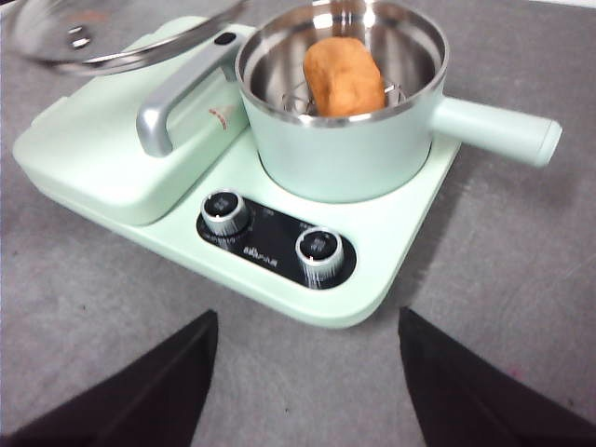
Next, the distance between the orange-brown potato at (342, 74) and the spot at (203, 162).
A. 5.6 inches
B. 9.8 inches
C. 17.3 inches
A
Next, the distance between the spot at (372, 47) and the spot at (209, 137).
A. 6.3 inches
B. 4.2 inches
A
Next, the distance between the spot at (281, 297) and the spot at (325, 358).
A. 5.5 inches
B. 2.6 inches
B
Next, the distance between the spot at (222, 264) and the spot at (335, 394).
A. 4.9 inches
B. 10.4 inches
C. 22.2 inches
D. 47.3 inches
A
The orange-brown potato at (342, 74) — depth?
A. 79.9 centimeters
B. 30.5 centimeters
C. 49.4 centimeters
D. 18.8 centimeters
B
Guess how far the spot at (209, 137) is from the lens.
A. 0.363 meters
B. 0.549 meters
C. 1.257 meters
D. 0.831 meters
A
